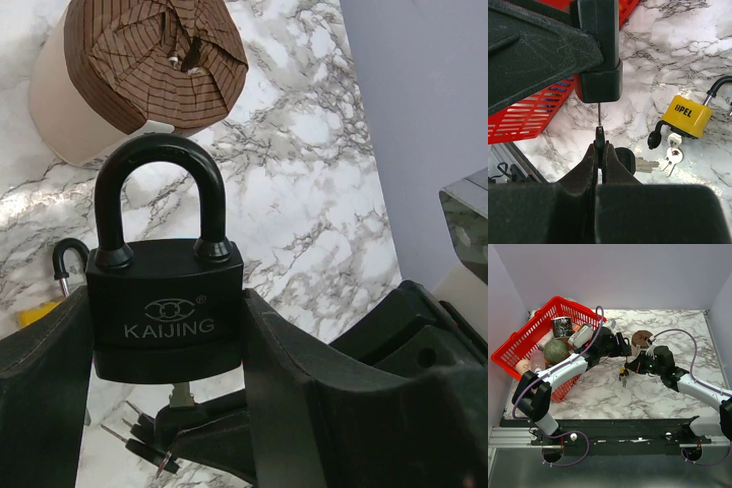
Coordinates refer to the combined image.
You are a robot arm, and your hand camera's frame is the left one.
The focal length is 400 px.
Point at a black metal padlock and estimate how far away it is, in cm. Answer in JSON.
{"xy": [165, 295], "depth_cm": 12.9}
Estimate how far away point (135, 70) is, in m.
0.212
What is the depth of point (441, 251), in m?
0.604
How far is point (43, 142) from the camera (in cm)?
29.2
